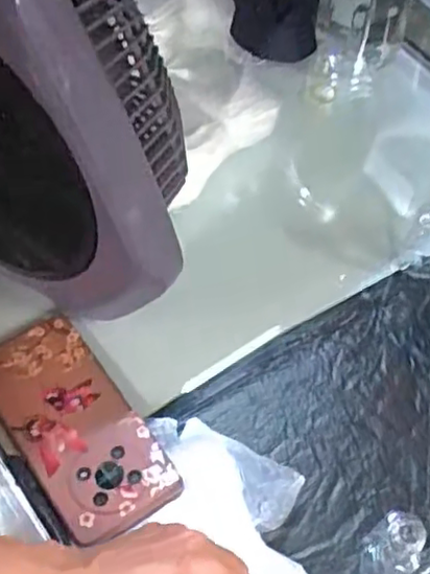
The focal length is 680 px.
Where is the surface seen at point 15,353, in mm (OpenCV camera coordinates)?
(-142, 49, 488)

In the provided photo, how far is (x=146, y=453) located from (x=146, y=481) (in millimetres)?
21

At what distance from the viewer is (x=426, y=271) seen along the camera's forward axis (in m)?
0.548

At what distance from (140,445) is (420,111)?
0.496 meters

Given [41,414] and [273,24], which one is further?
[273,24]

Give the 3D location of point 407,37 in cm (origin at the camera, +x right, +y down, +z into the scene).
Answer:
(18.1, -22.9, 66.4)

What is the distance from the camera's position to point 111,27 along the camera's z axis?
39.2 cm

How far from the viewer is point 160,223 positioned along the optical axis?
49.9 centimetres

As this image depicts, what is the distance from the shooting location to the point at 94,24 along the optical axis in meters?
0.384

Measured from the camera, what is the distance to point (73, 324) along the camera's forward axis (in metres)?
0.504

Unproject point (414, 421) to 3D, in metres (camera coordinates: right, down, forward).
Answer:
(0.146, 0.099, 0.481)

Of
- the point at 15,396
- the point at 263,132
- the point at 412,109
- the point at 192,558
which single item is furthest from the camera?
the point at 412,109

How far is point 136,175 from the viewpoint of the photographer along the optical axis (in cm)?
45.8

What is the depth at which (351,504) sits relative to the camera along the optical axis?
44.2 cm

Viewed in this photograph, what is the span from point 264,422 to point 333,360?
0.073 metres

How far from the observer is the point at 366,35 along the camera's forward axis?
64.3 centimetres

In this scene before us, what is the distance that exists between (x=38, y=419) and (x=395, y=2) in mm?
465

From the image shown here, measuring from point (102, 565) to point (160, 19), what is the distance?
17.95 inches

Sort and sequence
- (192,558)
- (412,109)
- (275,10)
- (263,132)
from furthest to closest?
(412,109) → (275,10) → (263,132) → (192,558)

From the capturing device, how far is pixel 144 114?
0.419m

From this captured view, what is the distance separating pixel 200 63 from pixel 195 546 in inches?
17.26

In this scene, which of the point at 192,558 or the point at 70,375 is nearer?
the point at 192,558

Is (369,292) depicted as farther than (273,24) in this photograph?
No
